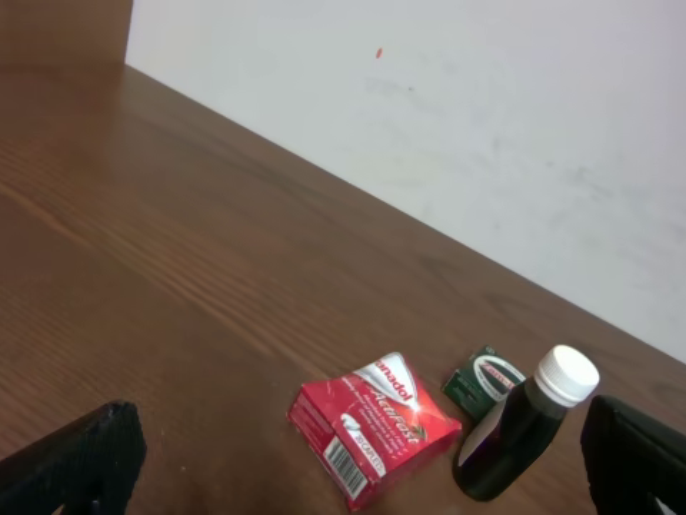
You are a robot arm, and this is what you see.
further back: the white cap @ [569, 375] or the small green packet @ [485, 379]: the small green packet
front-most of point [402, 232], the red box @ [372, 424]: the red box @ [372, 424]
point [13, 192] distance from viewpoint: 38 centimeters
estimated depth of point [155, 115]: 61 centimeters
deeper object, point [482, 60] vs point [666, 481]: point [482, 60]
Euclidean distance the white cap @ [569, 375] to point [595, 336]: 35 centimeters
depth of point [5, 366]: 26 centimeters
